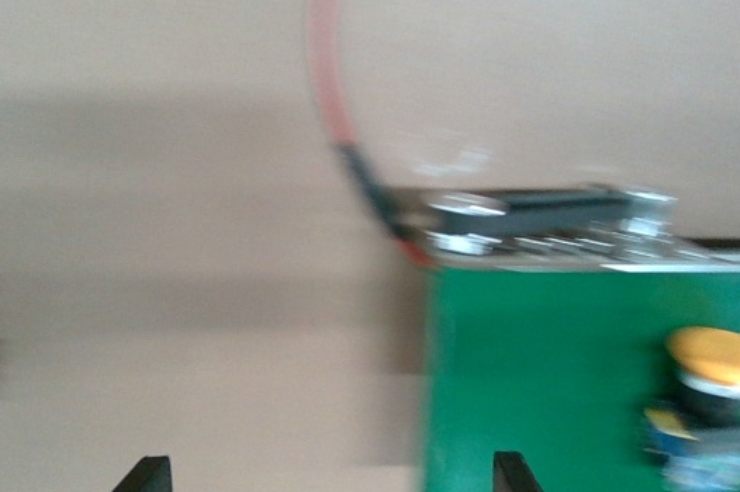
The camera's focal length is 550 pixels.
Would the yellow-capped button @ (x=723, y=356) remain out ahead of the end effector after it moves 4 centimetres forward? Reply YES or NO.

YES.

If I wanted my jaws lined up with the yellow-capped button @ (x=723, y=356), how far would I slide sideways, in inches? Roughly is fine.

7 right

